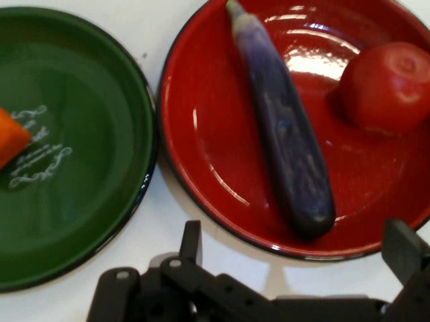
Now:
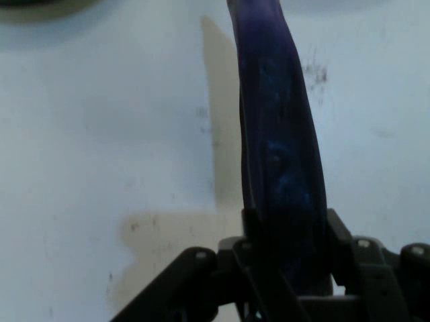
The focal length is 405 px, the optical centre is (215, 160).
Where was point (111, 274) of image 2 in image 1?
out of view
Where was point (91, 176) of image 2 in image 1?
out of view
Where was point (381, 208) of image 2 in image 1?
out of view
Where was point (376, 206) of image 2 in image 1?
out of view
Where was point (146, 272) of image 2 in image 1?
out of view
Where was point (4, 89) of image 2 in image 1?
out of view
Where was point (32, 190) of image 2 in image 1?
out of view
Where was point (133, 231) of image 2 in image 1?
out of view
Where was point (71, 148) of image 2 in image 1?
out of view
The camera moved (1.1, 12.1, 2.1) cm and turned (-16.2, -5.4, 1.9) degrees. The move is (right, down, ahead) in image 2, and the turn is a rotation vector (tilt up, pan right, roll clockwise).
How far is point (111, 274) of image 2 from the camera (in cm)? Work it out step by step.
Match in image 1: out of view, so can't triangulate
Depth by eye ≈ 30.7 cm
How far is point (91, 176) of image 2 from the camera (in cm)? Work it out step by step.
Match in image 1: out of view, so can't triangulate
Depth by eye ≈ 30.9 cm
